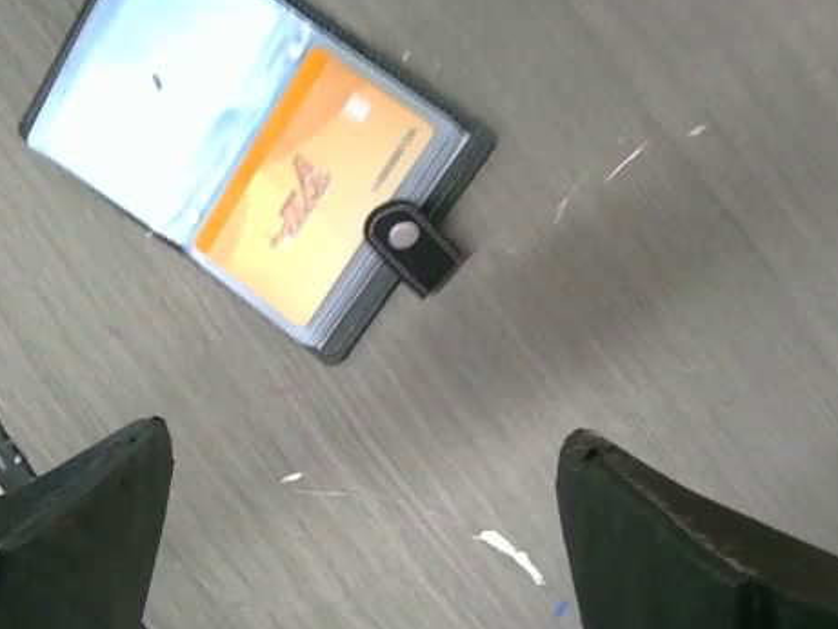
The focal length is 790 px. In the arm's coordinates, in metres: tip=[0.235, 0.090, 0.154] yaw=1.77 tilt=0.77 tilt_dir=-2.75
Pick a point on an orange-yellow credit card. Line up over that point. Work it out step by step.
Orange-yellow credit card: at (339, 140)
Where the gripper would land: (438, 352)
Gap right in the image ≈ -0.034 m
Gap up in the image ≈ 0.076 m
Image right, in the arm's axes = (cos(yaw), sin(yaw)) = (cos(1.77), sin(1.77)) = (-0.198, 0.980)
Image up, in the arm's axes = (-sin(yaw), cos(yaw)) = (-0.980, -0.198)
Move = gap right · image right + gap up · image up = -0.034 · (-0.198, 0.980) + 0.076 · (-0.980, -0.198) = (-0.068, -0.048) m
New position = tip + move = (0.235, 0.090) + (-0.068, -0.048) = (0.167, 0.042) m
Distance to move = √((-0.068)² + (-0.048)²) = 0.083 m
Lined up before the move (within 0.02 m)? 0.083 ≥ 0.02, so no
